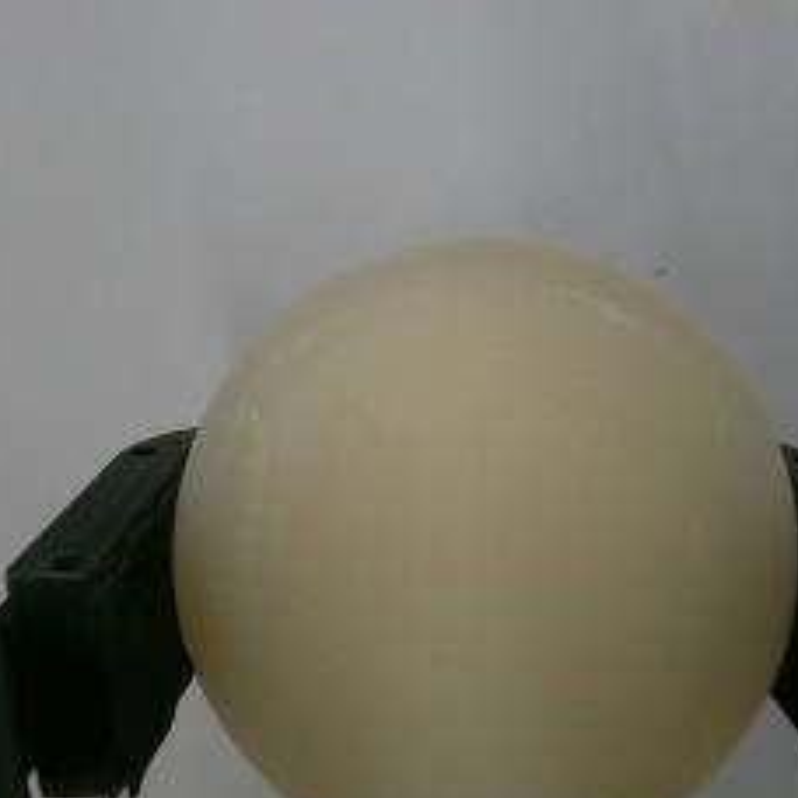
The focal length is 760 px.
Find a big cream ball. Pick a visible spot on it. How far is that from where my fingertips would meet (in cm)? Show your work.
Where the fingertips would meet: at (447, 464), depth: about 11.2 cm
Big cream ball: at (484, 551), depth: about 6.8 cm
Ahead = object depth - fingertip depth = 6.8 - 11.2 = -4.4 cm
Right of the fingertips: about 0.0 cm
Down from the fingertips: about 0.5 cm
Total distance = sqrt(ahead^2 + right^2 + down^2) = sqrt((-4.4)^2 + 0.0^2 + 0.5^2) = 4.4 cm
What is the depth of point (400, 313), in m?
0.071
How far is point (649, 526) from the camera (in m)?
0.068
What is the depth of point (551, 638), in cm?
6.8
